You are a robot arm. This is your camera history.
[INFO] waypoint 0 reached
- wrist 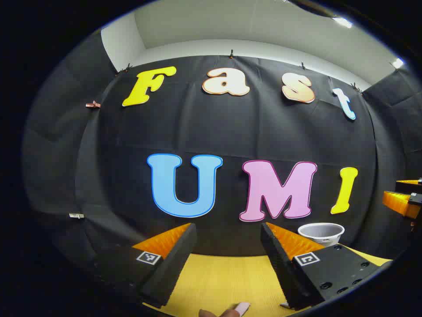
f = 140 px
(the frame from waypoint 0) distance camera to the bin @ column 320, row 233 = 35.6 cm.
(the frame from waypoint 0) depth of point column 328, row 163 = 39.2 cm.
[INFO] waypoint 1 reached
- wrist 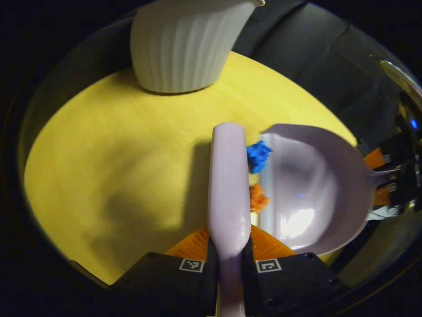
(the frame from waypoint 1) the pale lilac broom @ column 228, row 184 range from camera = 11.5 cm.
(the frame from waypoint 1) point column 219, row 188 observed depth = 11.3 cm.
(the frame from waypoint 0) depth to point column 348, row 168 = 35.8 cm.
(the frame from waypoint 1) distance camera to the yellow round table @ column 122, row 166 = 15.4 cm.
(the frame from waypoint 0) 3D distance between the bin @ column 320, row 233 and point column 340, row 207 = 14.8 cm.
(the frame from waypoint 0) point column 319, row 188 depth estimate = 39.3 cm.
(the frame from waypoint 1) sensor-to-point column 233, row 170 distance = 12.1 cm.
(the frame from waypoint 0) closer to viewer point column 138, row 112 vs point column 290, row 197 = Point column 290, row 197.
